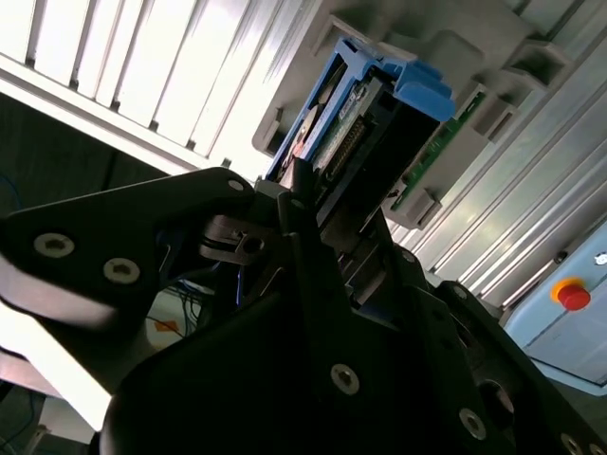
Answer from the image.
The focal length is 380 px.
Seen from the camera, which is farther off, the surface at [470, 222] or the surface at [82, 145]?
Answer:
the surface at [82, 145]
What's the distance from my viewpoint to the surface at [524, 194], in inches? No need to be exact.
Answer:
16 inches
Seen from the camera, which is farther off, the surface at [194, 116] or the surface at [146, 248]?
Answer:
the surface at [194, 116]
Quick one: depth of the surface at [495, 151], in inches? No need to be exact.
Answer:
15 inches
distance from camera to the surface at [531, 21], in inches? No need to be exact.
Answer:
13 inches
